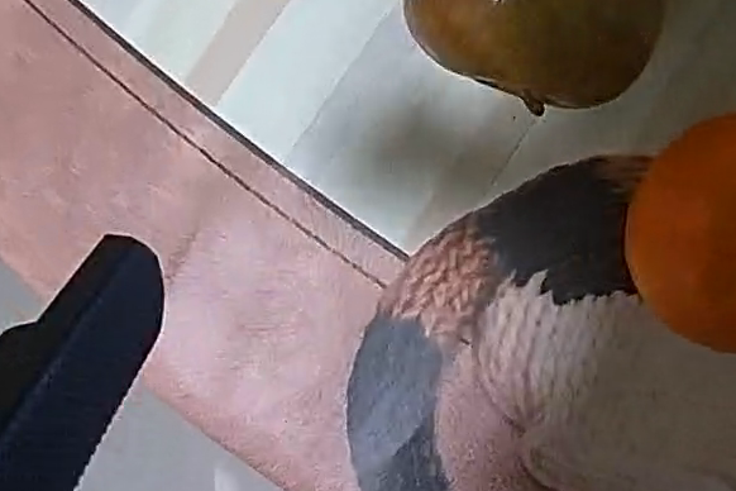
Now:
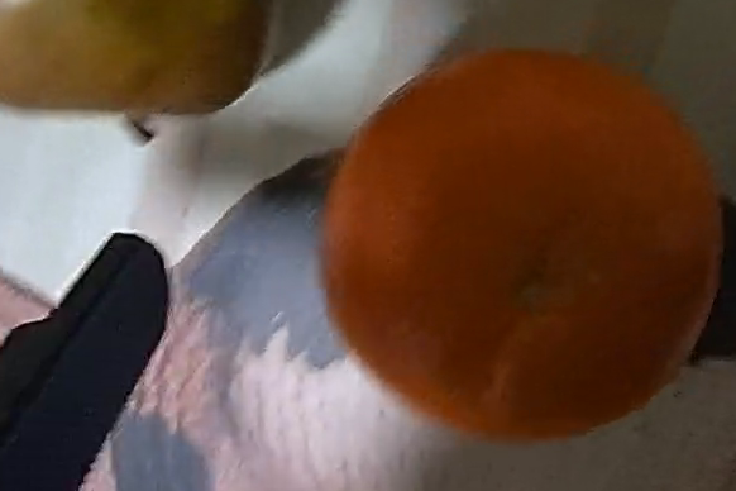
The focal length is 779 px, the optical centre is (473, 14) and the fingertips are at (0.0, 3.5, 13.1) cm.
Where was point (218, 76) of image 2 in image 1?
[617, 84]
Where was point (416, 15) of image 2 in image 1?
[687, 82]
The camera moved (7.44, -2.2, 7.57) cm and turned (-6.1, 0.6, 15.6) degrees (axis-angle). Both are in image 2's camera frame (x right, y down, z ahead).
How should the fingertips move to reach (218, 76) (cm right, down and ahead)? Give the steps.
In image 1: (617, 84)
Lens distortion: small
Without the rotation = (617, 84) rotated by (6.1, -0.6, -15.6) degrees = (611, -38)
Parallax in x = 611 - 218 = 393 px
Pixels from centre = 611 - 473 = 138 px
Depth = (focal length * move right - pixels from centre * move ahead) / parallax = (779 * 7.44 - 138 * 7.57) / 393 = (5795.76 - 1044.66) / 393 = 4751.1 / 393 = 12.1 cm
Right of the camera = (x - centre x) * depth / focal length = (218 - 473) * 12.1 / 779 = -4.0 cm
Down from the camera = (y - centre y) * depth / focal length = (76 - 14) * 12.1 / 779 = 1.0 cm
Offset = (right, down, depth) - fingertips = (-4.0, 1.0, 12.1) - (0.0, 3.5, 13.1) = (-4.0, -2.5, -1.0) cm
Between the fingers? no
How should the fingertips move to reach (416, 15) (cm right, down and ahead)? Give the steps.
In image 1: (687, 82)
Lens distortion: small
Without the rotation = (687, 82) rotated by (6.1, -0.6, -15.6) degrees = (678, -59)
Parallax in x = 678 - 416 = 262 px
Pixels from centre = 678 - 473 = 205 px
Depth = (focal length * move right - pixels from centre * move ahead) / parallax = (779 * 7.44 - 205 * 7.57) / 262 = (5795.76 - 1551.85) / 262 = 4243.91 / 262 = 16.2 cm
Right of the camera = (x - centre x) * depth / focal length = (416 - 473) * 16.2 / 779 = -1.2 cm
Down from the camera = (y - centre y) * depth / focal length = (15 - 14) * 16.2 / 779 = 0.0 cm
Offset = (right, down, depth) - fingertips = (-1.2, 0.0, 16.2) - (0.0, 3.5, 13.1) = (-1.2, -3.5, 3.1) cm
Between the fingers? no
